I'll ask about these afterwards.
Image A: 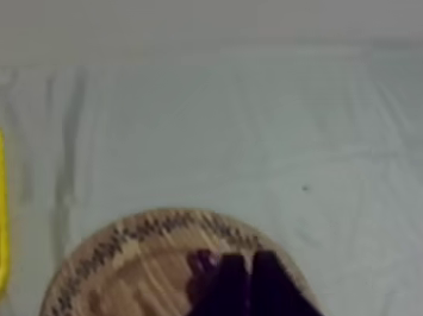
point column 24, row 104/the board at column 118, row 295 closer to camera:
the board at column 118, row 295
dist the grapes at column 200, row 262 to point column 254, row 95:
28.4 centimetres
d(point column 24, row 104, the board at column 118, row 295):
29.8 centimetres
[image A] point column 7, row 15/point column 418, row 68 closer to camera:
point column 7, row 15
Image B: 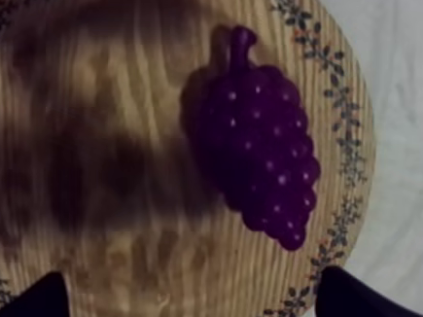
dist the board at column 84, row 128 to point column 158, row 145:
5.2 centimetres
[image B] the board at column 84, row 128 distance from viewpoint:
24.3 centimetres
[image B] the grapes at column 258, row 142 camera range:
25.6 centimetres
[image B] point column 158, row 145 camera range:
25.3 centimetres
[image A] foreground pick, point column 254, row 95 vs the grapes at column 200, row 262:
the grapes at column 200, row 262
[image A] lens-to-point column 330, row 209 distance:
61.7 centimetres
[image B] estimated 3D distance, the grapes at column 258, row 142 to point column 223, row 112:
3.1 centimetres
